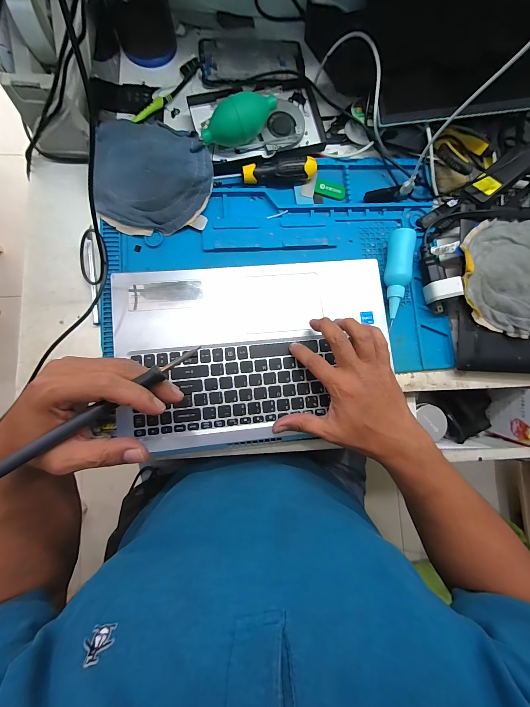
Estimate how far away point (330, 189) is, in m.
0.398
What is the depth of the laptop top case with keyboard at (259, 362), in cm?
35.4
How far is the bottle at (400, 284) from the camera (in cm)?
37.9
